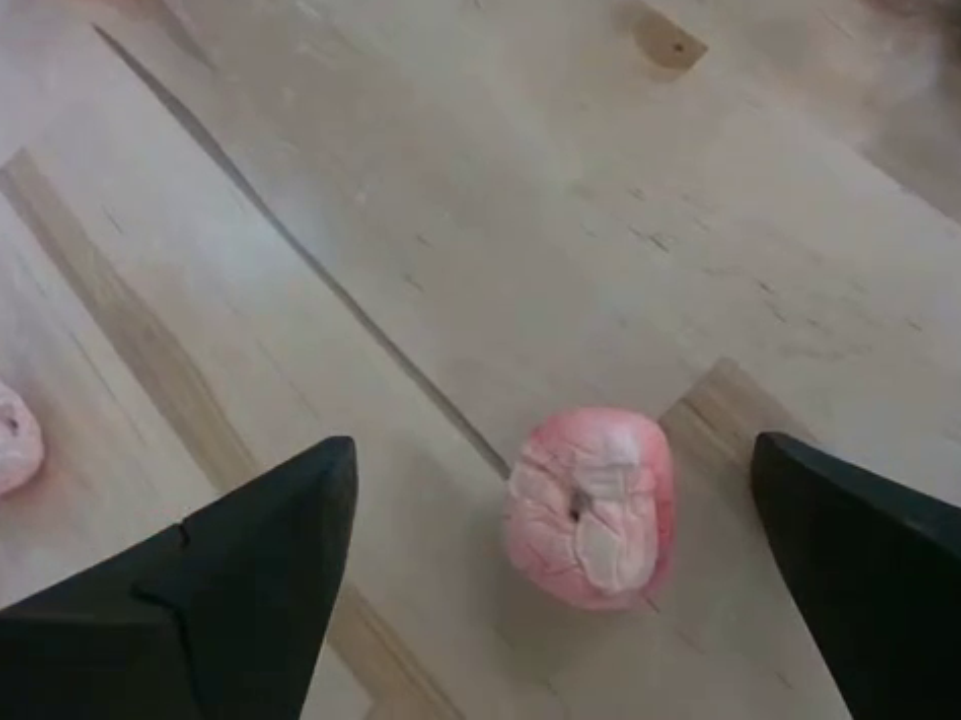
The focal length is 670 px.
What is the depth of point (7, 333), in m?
0.15
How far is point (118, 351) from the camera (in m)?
0.14
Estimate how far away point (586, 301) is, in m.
0.13
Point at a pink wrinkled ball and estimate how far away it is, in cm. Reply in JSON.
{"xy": [588, 487], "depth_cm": 10.0}
